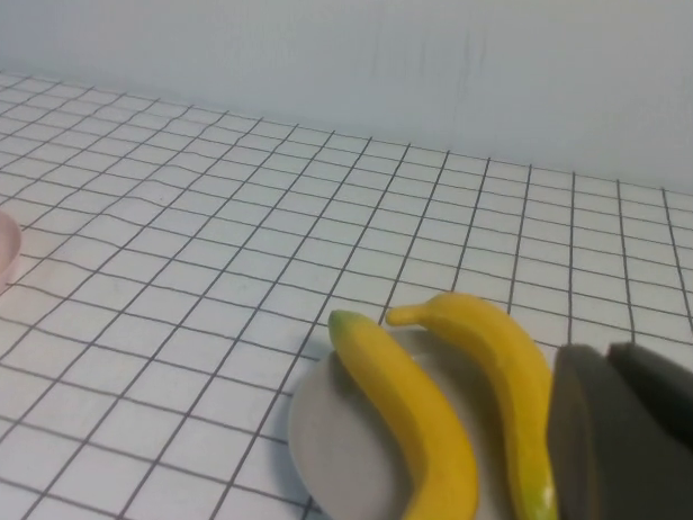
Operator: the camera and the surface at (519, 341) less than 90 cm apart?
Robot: yes
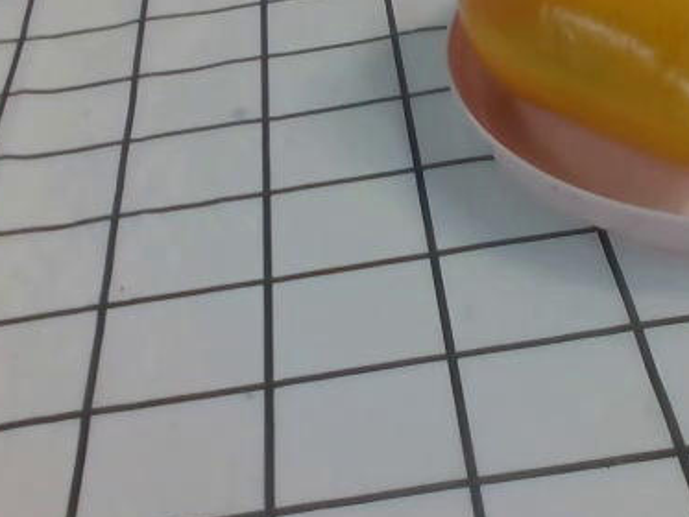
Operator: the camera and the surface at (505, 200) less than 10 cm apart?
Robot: no
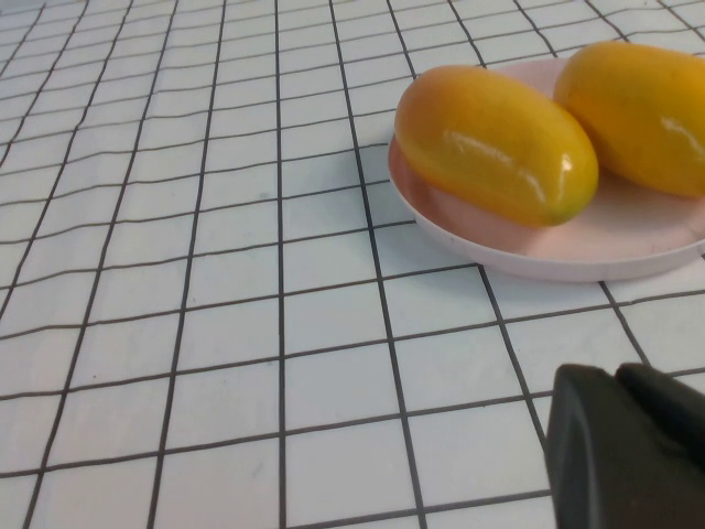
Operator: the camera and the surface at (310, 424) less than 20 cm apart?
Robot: no
